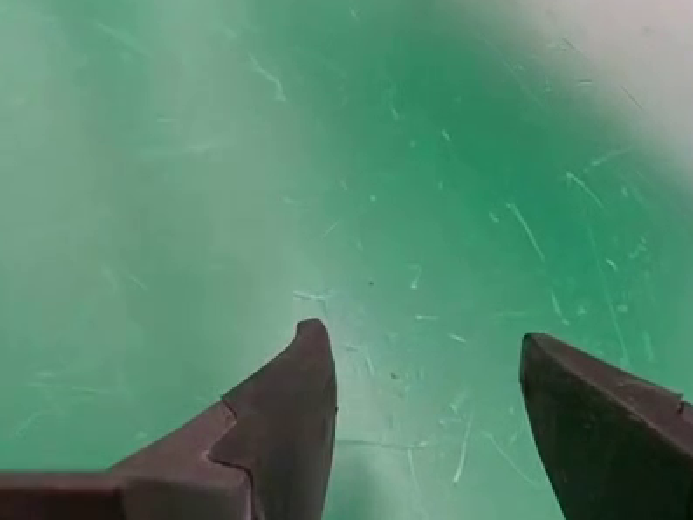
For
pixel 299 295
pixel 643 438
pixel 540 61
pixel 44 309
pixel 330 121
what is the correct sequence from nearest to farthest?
pixel 643 438, pixel 44 309, pixel 299 295, pixel 330 121, pixel 540 61

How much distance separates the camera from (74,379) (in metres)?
0.146

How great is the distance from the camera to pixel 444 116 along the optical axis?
0.218 metres

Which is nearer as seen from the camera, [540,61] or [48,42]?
[48,42]

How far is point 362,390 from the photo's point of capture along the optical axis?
165mm

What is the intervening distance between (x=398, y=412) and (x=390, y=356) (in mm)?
17

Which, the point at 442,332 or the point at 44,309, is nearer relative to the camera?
the point at 44,309

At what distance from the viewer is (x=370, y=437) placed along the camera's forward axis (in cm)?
16.0

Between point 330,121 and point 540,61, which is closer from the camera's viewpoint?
point 330,121

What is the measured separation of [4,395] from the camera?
140 millimetres

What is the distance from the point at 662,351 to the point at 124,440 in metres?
0.181

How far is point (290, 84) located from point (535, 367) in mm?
144

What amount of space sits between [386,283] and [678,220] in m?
0.141

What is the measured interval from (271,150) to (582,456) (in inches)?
5.57

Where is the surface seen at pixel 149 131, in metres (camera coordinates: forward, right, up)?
(0.181, -0.062, 0.040)

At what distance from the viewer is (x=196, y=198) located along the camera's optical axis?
0.175 metres

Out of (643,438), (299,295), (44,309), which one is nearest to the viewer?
(643,438)

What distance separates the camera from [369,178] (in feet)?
0.644

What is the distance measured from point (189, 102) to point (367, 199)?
6.7 cm

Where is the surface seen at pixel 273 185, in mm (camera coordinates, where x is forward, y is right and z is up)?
(185, -23, 24)

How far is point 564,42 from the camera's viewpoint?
0.260 m

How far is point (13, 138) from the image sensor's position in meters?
0.168

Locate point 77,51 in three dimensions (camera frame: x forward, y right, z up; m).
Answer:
(0.185, -0.086, 0.067)
